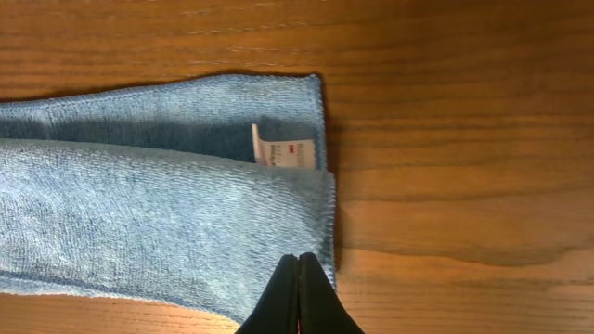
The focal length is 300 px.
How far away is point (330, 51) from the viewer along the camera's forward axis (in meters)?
0.138

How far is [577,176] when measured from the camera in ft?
0.454

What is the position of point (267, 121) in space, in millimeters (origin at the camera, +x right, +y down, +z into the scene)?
(-13, -22, 146)

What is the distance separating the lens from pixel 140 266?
0.545ft

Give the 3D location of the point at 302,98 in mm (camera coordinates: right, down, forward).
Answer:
(4, -31, 141)

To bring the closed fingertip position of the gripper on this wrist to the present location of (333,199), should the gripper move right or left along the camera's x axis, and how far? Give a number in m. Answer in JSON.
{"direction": "right", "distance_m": 0.019}

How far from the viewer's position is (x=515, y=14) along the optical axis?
0.126 m

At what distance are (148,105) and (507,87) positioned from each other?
0.556ft

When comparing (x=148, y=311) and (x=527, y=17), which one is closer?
(x=527, y=17)

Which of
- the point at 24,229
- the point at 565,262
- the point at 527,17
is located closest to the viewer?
the point at 527,17

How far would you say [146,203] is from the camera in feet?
0.487

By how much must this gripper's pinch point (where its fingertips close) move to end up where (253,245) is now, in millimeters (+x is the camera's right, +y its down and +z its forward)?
(-19, 3, 47)

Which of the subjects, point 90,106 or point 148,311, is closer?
point 90,106

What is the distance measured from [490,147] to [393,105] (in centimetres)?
5.0

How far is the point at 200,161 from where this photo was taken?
137 mm

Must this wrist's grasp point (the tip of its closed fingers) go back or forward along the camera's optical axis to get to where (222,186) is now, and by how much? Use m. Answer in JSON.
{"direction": "forward", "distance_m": 0.039}

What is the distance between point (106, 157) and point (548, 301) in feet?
0.766

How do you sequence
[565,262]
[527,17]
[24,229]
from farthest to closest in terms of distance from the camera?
[24,229]
[565,262]
[527,17]

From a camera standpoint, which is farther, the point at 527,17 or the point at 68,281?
the point at 68,281

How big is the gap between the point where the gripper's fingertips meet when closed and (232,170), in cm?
5.7

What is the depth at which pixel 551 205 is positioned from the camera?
143 millimetres

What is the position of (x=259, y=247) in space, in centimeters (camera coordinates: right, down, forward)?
(-1.6, 3.8, 14.1)

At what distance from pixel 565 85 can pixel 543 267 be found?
8.9cm

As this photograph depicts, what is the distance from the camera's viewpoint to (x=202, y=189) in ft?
0.452

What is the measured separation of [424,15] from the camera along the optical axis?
0.426 ft

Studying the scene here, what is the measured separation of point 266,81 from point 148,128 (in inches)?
2.63

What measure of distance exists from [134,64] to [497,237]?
0.201 m
